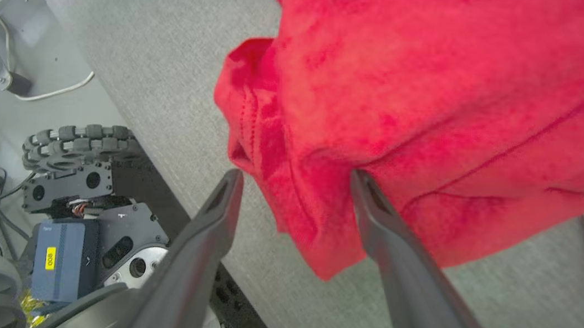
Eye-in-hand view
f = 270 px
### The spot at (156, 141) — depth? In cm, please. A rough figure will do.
17 cm

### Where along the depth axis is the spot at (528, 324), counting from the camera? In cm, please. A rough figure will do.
11 cm

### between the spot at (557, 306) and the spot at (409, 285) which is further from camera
the spot at (557, 306)

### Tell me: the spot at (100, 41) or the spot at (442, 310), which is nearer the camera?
the spot at (442, 310)

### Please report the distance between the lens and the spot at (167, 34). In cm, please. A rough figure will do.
17 cm

